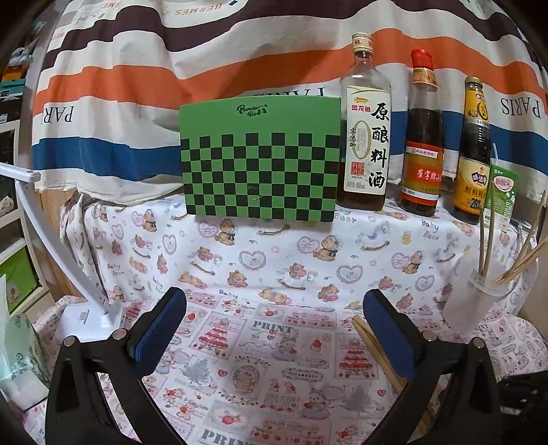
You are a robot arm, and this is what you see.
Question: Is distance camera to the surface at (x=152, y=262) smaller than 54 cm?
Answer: Yes.

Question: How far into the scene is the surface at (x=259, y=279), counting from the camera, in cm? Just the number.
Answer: 28.5

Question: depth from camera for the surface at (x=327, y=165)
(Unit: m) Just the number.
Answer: 0.195

